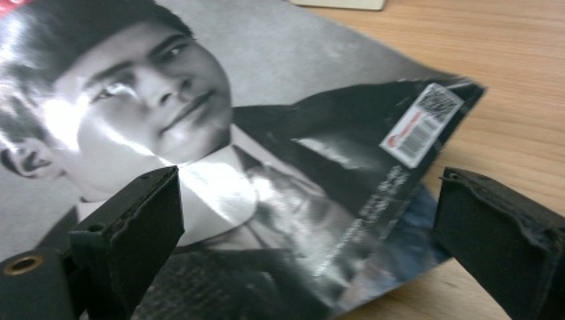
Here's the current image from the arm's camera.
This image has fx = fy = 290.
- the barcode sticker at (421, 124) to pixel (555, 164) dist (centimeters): 8.2
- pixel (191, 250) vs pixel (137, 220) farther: pixel (191, 250)
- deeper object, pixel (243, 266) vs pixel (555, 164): pixel (555, 164)
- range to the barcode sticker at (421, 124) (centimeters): 11.1
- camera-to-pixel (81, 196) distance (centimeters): 12.0
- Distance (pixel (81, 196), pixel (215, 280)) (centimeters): 6.8
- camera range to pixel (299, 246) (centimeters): 10.1
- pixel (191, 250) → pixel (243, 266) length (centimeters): 2.0
